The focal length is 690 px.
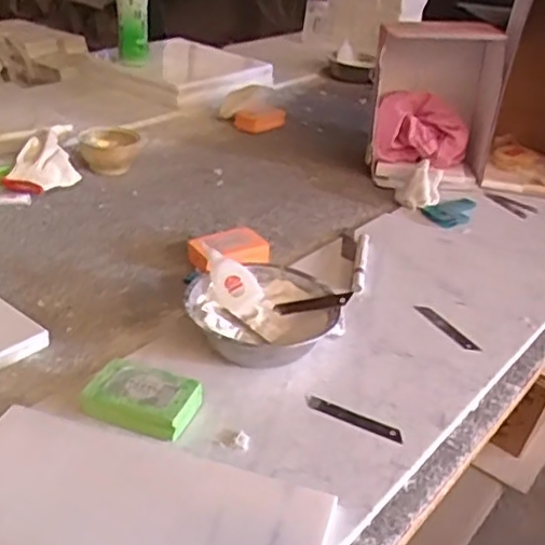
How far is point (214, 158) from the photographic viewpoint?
125.2cm

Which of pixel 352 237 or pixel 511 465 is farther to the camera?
pixel 511 465

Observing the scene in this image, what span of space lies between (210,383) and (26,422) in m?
0.171

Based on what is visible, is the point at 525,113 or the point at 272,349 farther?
the point at 525,113

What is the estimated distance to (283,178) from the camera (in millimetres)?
1195

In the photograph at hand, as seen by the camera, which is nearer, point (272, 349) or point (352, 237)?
point (272, 349)

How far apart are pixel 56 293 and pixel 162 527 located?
15.50 inches

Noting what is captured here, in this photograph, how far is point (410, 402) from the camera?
686 mm

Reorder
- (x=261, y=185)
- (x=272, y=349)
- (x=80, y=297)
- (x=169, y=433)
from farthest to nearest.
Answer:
(x=261, y=185) → (x=80, y=297) → (x=272, y=349) → (x=169, y=433)

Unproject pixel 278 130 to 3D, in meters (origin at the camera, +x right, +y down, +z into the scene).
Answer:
(0.013, -0.286, 1.413)

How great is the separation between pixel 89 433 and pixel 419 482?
0.971 feet

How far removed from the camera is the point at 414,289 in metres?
0.890

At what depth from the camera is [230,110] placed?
4.691 ft

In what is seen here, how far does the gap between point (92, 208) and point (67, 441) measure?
0.502 meters

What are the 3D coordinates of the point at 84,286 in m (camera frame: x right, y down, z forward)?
(-0.232, 0.017, 0.853)

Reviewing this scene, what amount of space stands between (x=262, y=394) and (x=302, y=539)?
0.595ft

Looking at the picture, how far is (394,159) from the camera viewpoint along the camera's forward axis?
1244mm

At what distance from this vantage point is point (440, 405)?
0.693 m

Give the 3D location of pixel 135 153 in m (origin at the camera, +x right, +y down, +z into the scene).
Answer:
(-0.225, -0.194, 1.145)

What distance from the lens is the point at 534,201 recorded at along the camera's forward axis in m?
1.186

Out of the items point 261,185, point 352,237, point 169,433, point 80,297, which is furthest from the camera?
point 261,185

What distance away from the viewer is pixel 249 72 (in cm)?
157.4

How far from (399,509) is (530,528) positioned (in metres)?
1.117
